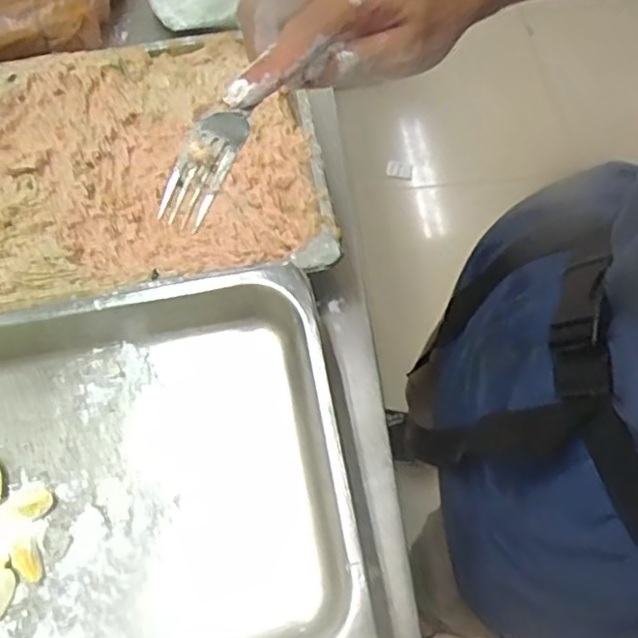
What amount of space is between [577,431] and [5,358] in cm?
51.0

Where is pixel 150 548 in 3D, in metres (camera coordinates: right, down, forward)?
(-0.147, 0.198, 0.564)

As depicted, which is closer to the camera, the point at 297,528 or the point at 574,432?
the point at 574,432

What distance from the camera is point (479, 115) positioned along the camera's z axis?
5.757 ft

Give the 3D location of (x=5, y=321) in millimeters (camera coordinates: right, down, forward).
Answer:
(-289, 3, 577)

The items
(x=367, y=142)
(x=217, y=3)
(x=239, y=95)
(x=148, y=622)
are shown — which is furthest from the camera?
(x=367, y=142)

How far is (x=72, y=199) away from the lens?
0.638 metres

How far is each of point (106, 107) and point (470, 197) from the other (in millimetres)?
1387

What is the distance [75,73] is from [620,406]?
64.4cm

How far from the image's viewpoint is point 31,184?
644 millimetres

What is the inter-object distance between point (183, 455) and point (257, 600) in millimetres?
137

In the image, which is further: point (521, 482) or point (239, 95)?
point (521, 482)

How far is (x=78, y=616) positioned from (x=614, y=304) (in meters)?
0.476

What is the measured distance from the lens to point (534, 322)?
440 mm

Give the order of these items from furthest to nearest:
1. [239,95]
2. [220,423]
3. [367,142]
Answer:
[367,142]
[220,423]
[239,95]

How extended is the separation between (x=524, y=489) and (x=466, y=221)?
157.6cm

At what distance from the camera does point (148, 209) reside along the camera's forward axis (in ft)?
2.193

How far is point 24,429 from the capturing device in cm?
60.5

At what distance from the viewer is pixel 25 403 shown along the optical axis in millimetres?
616

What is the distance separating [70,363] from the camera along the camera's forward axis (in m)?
0.624

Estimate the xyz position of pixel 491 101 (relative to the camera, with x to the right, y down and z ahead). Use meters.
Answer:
(0.470, -0.593, 1.756)

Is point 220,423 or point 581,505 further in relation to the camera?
point 220,423

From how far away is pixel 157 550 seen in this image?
564 millimetres
